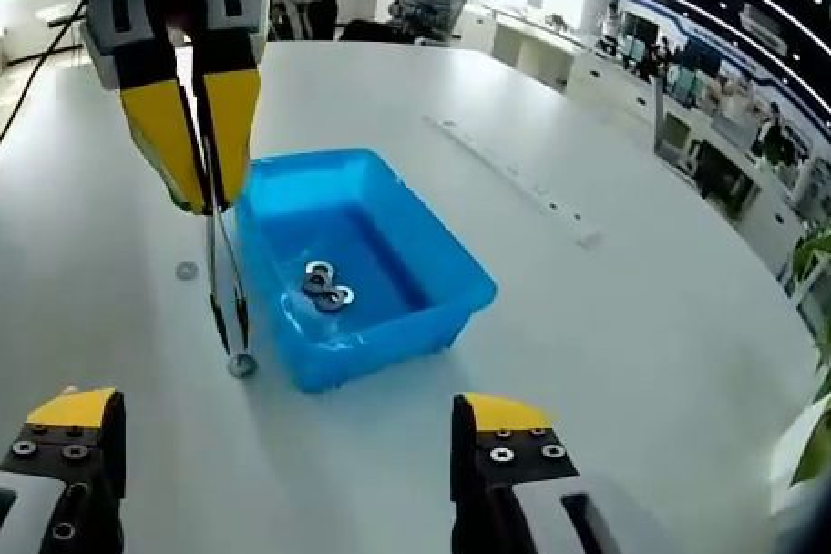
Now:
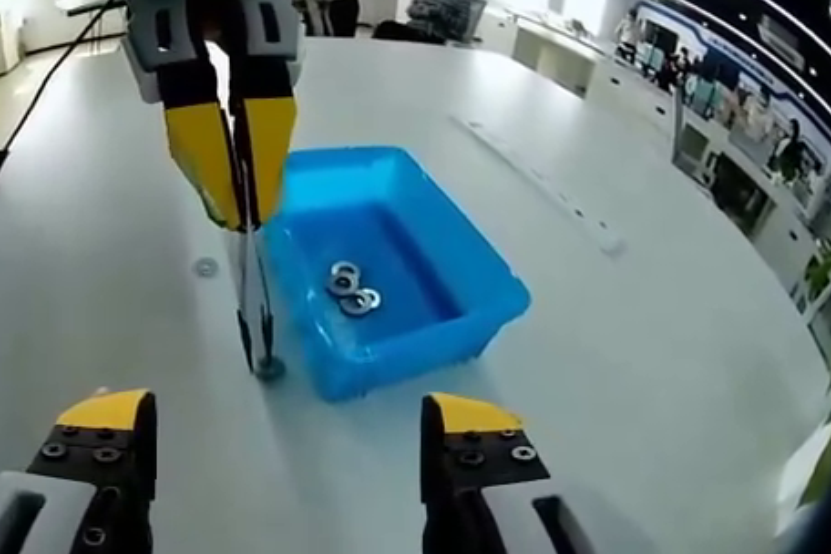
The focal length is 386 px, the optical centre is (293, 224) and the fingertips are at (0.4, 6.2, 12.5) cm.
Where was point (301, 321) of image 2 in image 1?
[277, 319]
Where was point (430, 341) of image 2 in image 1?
[402, 333]
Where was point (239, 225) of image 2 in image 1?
[204, 207]
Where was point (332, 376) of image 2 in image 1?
[307, 370]
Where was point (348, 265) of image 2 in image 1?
[323, 264]
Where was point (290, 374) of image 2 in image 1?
[264, 370]
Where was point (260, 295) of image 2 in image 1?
[233, 279]
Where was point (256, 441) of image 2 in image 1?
[234, 436]
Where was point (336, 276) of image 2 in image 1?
[310, 274]
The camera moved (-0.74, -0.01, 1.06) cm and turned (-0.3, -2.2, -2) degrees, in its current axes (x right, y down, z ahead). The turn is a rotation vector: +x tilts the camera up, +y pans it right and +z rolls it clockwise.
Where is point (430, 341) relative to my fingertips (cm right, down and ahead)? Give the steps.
In image 1: (402, 333)
Lens distortion: too large to triangulate
Depth by eye ~ 15.9 cm
Right of the camera ~ 6.1 cm
Down from the camera ~ 5.2 cm
From the fingertips = (right, down, depth) - fingertips = (6.1, 5.2, 15.9) - (0.4, 6.2, 12.5) = (5.7, -1.0, 3.4) cm
Is that point where the fingertips would close? no
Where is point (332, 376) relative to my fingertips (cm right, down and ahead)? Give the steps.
In image 1: (307, 370)
Lens distortion: too large to triangulate
Depth by eye ~ 16.3 cm
Right of the camera ~ 1.7 cm
Down from the camera ~ 6.8 cm
From the fingertips = (right, down, depth) - fingertips = (1.7, 6.8, 16.3) - (0.4, 6.2, 12.5) = (1.3, 0.6, 3.8) cm
Is that point where the fingertips would close? no
